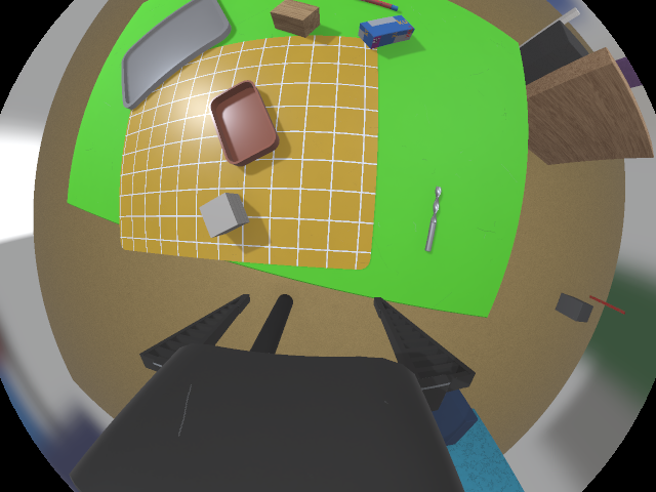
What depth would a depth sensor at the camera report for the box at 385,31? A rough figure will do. Around 18 cm.
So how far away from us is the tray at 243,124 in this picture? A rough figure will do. Around 22 cm.
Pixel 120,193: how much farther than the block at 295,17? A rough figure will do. Around 7 cm.
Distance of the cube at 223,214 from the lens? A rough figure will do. Around 21 cm.
